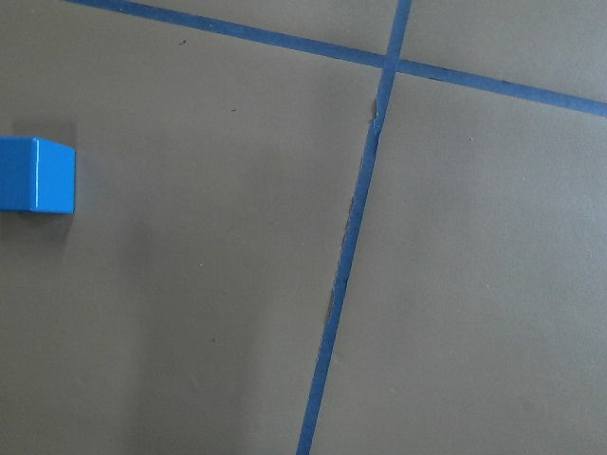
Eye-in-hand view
**Depth of pixel (x=443, y=198) from the viewer? (Unit: cm)**
33.5 centimeters

**More than 22 centimeters between the camera and pixel (x=418, y=130)? (yes/no)**
Yes

**Estimate the camera's range to pixel (x=187, y=236). (Unit: cm)**
33.8 centimeters

